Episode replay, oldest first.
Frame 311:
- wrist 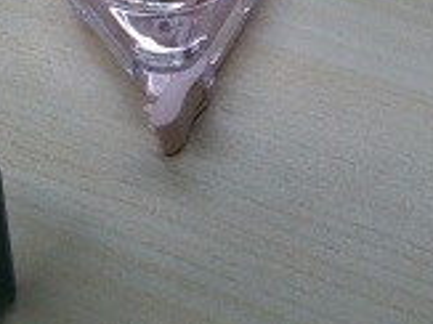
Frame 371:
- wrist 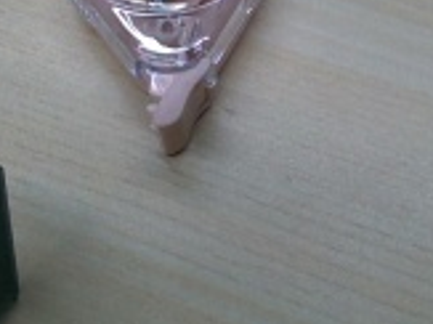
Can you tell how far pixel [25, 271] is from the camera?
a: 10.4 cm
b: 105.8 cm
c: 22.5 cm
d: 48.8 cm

a: 10.4 cm

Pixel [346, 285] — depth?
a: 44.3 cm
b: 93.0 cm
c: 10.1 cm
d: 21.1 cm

c: 10.1 cm

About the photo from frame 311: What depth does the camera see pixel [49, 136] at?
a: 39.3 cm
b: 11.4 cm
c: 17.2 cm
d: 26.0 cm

b: 11.4 cm

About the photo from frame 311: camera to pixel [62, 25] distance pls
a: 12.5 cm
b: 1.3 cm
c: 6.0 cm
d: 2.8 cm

a: 12.5 cm

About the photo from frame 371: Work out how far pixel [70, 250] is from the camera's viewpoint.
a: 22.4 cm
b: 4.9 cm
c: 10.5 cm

c: 10.5 cm

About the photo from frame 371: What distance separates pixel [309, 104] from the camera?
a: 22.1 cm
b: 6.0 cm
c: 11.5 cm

c: 11.5 cm

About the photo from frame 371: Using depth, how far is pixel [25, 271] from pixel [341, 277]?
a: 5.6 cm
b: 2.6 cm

a: 5.6 cm

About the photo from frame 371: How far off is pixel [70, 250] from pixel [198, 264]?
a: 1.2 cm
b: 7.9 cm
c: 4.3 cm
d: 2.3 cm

d: 2.3 cm

